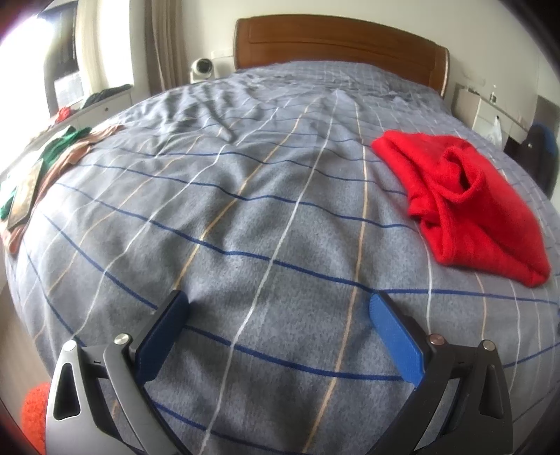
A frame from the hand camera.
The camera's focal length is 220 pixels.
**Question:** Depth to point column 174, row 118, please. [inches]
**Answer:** 13.3

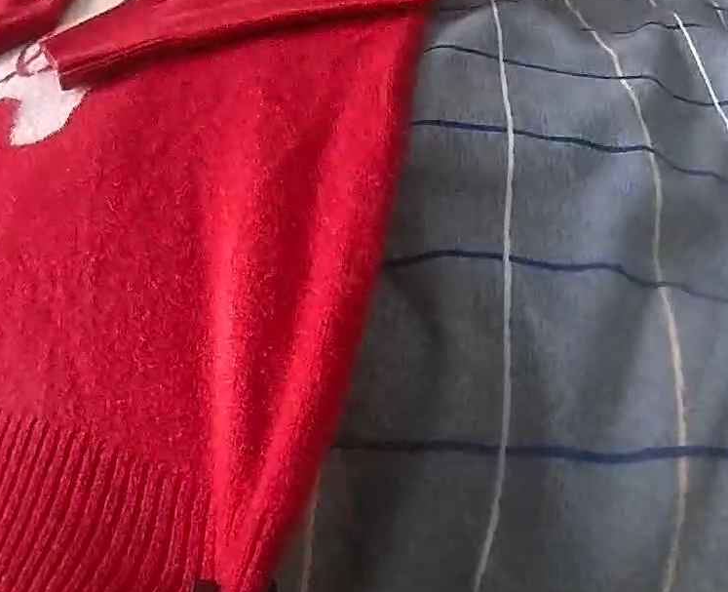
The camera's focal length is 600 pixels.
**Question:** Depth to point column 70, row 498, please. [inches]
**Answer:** 5.1

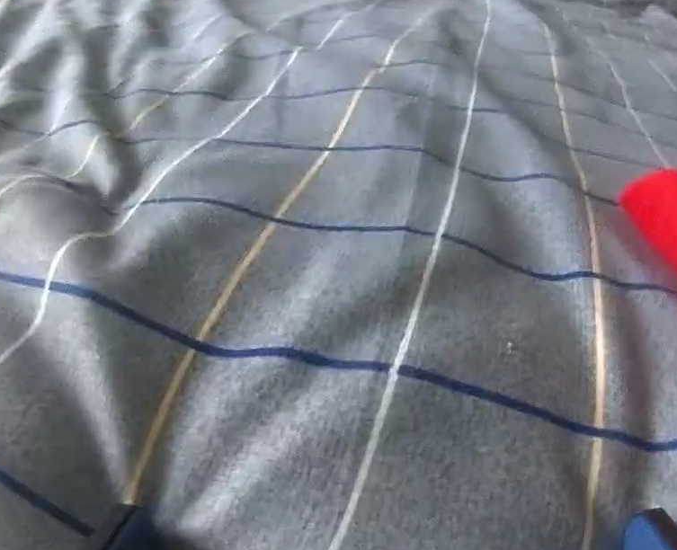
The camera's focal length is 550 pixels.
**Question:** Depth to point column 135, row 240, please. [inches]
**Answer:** 6.1

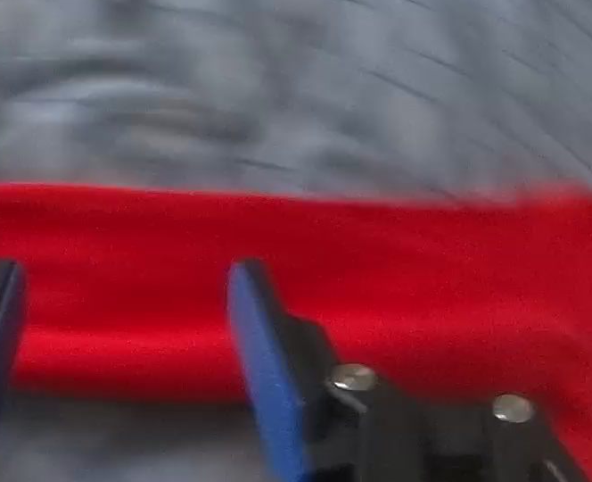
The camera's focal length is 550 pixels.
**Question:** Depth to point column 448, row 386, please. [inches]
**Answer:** 9.3

